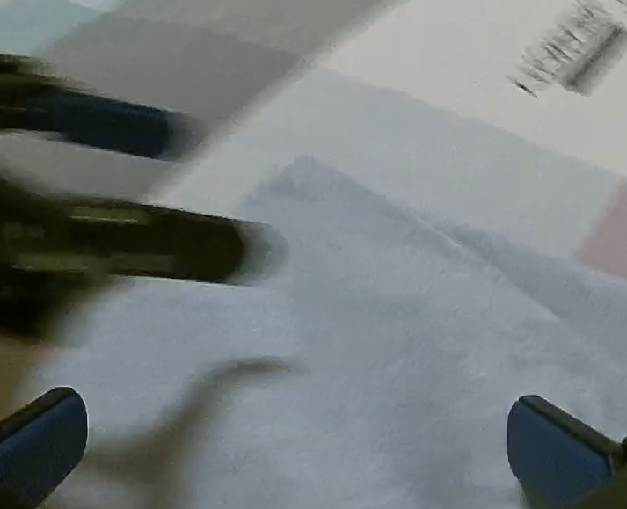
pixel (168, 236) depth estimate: 0.16 metres
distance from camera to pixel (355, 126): 0.30 metres
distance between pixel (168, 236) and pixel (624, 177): 0.19 metres
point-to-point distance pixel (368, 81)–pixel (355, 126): 0.04 metres
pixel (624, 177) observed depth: 0.25 metres
